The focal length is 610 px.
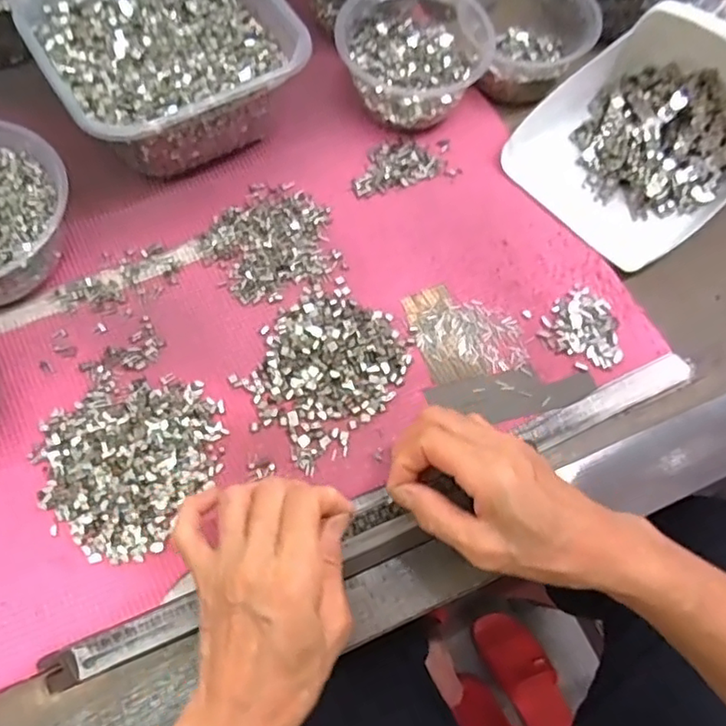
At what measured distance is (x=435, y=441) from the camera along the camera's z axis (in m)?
0.326

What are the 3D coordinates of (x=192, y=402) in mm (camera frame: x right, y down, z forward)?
(-112, 26, 391)

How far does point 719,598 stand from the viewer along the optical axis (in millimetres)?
313

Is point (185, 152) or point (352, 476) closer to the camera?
point (352, 476)

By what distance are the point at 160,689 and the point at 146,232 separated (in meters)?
0.311

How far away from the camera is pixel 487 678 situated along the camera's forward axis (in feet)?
3.195

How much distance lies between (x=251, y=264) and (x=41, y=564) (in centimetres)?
23.9

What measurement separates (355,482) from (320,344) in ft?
0.309

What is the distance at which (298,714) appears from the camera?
27.4 cm

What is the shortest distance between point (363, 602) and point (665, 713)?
30.4cm

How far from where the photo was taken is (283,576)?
279 millimetres

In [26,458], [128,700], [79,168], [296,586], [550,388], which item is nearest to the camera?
[296,586]

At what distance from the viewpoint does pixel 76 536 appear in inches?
13.74

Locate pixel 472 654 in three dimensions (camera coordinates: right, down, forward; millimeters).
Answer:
(182, 485, 988)

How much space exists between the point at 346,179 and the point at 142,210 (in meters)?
0.158

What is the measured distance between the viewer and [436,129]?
51.0 centimetres

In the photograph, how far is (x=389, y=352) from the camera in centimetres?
41.5

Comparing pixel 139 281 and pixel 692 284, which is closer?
pixel 139 281

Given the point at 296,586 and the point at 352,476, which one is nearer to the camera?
the point at 296,586

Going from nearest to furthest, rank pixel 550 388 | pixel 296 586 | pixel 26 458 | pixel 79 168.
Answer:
pixel 296 586
pixel 26 458
pixel 550 388
pixel 79 168

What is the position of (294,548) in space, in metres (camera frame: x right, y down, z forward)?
(-0.033, 0.090, 0.288)

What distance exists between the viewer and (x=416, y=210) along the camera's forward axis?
18.90 inches

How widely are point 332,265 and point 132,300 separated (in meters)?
0.145
